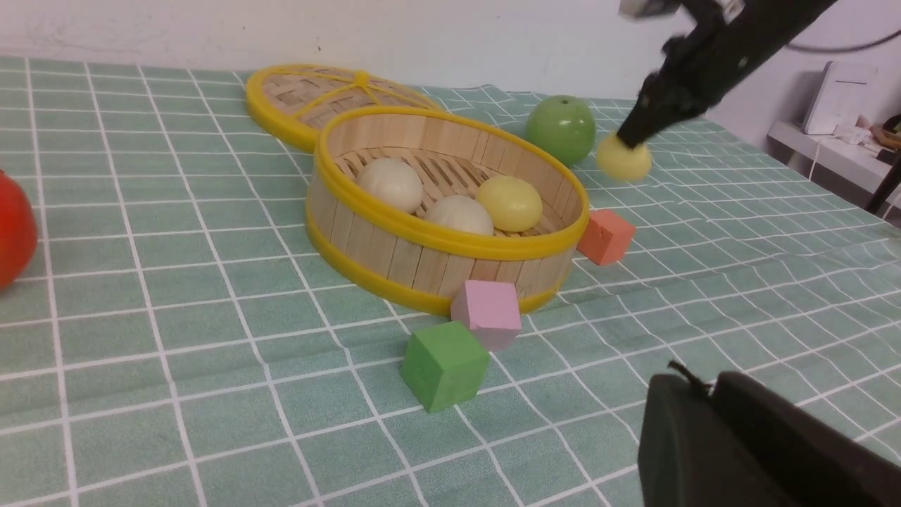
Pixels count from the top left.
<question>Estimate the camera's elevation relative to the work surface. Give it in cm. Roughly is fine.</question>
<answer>26</answer>
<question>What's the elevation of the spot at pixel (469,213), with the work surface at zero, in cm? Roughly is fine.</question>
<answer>6</answer>
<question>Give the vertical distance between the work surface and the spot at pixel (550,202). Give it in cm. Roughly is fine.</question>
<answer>4</answer>
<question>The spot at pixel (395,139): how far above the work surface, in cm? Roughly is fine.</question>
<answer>4</answer>
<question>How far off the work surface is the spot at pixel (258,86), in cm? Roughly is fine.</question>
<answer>2</answer>
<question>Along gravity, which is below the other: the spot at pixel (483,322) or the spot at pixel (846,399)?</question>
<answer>spot at pixel (846,399)</answer>
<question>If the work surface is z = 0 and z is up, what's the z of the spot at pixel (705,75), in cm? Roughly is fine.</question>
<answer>17</answer>
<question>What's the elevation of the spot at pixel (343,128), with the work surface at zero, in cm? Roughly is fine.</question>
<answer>6</answer>
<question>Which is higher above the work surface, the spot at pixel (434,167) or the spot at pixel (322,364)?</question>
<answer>spot at pixel (434,167)</answer>
